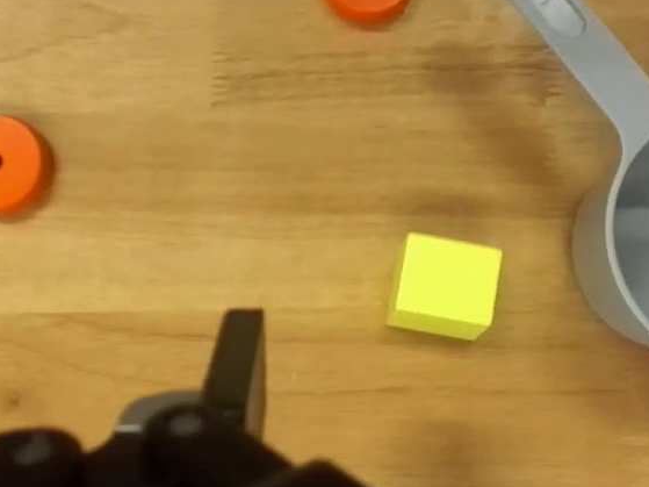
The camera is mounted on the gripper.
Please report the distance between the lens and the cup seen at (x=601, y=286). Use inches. 11 in
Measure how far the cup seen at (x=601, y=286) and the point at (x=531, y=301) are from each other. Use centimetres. 4 cm
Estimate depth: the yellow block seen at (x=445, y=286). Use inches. 12 in
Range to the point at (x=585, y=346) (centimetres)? 32 cm
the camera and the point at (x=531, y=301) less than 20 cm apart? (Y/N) N
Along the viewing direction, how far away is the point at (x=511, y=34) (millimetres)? 335 mm
